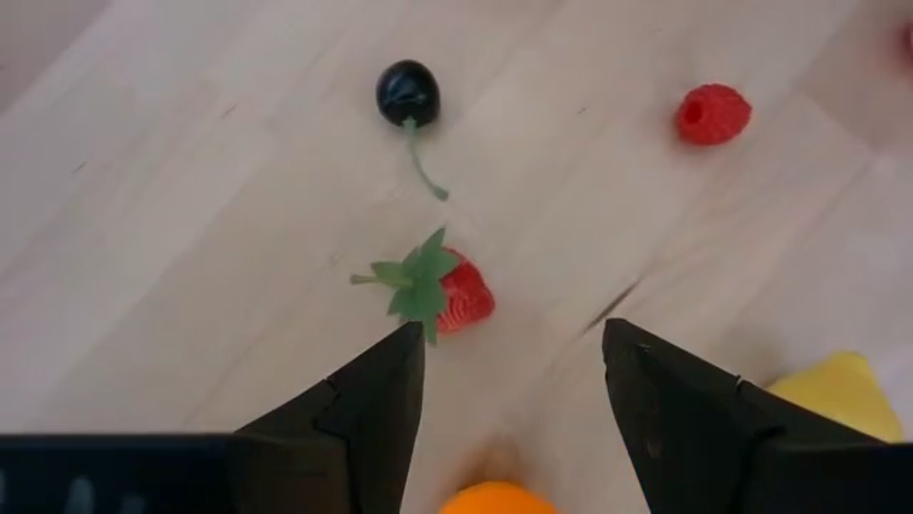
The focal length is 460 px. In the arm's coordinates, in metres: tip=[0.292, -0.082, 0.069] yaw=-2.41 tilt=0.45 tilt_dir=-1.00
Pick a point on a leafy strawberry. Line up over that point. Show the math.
Leafy strawberry: at (454, 291)
Going straight down, the gripper lands at: (472, 327)
Gap right in the image ≈ -0.009 m
Gap up in the image ≈ 0.014 m
Image right, in the arm's axes = (cos(yaw), sin(yaw)) = (cos(-2.41), sin(-2.41)) = (-0.744, -0.668)
Image up, in the arm's axes = (-sin(yaw), cos(yaw)) = (0.668, -0.744)
Move = gap right × image right + gap up × image up = -0.009 × (-0.744, -0.668) + 0.014 × (0.668, -0.744) = (0.016, -0.004) m
New position = tip + move = (0.292, -0.082) + (0.016, -0.004) = (0.308, -0.086) m
Length of the move = √(0.016² + (-0.004)²) = 0.016 m
Lined up before moving (within 0.02 m)? 0.016 < 0.02, so yes
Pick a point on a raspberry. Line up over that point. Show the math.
Raspberry: at (712, 112)
Going straight down, the gripper lands at: (472, 327)
Gap right in the image ≈ 0.089 m
Gap up in the image ≈ 0.081 m
Image right, in the arm's axes = (cos(yaw), sin(yaw)) = (cos(-2.41), sin(-2.41)) = (-0.744, -0.668)
Image up, in the arm's axes = (-sin(yaw), cos(yaw)) = (0.668, -0.744)
Move = gap right × image right + gap up × image up = 0.089 × (-0.744, -0.668) + 0.081 × (0.668, -0.744) = (-0.012, -0.120) m
New position = tip + move = (0.292, -0.082) + (-0.012, -0.120) = (0.280, -0.202) m
Length of the move = √((-0.012)² + (-0.120)²) = 0.121 m
Lined up before moving (within 0.02 m)? 0.121 ≥ 0.02, so no
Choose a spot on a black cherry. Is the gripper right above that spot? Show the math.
Black cherry: at (410, 92)
Going straight down, the gripper lands at: (472, 327)
Gap right in the image ≈ -0.025 m
Gap up in the image ≈ 0.087 m
Image right, in the arm's axes = (cos(yaw), sin(yaw)) = (cos(-2.41), sin(-2.41)) = (-0.744, -0.668)
Image up, in the arm's axes = (-sin(yaw), cos(yaw)) = (0.668, -0.744)
Move = gap right × image right + gap up × image up = -0.025 × (-0.744, -0.668) + 0.087 × (0.668, -0.744) = (0.077, -0.048) m
New position = tip + move = (0.292, -0.082) + (0.077, -0.048) = (0.369, -0.130) m
Length of the move = √(0.077² + (-0.048)²) = 0.091 m
Lined up (within 0.02 m)? 0.091 ≥ 0.02, so no
